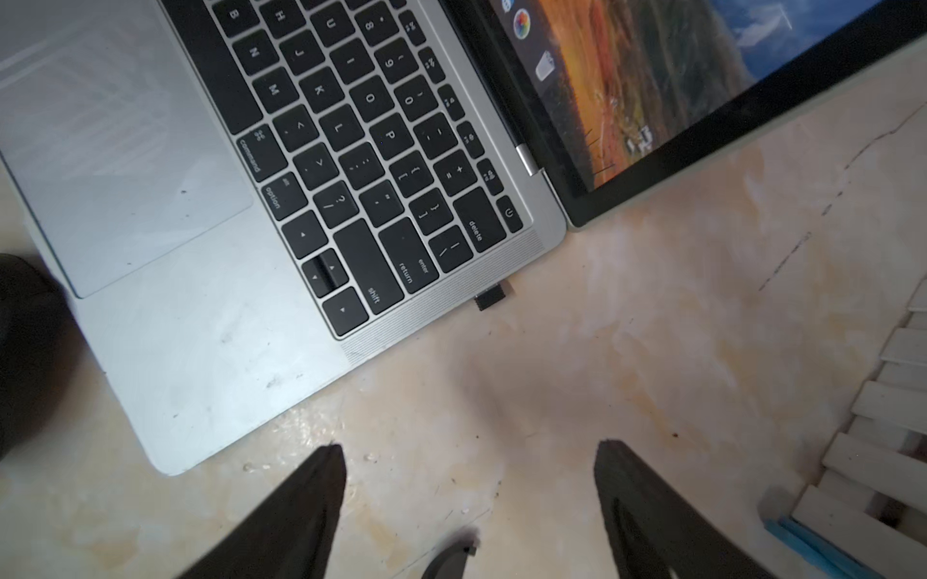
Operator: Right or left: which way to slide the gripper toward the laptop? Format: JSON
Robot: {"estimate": "left"}
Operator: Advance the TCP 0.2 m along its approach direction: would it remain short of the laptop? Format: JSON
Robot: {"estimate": false}
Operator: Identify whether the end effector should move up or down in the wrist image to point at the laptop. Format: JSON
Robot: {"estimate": "up"}
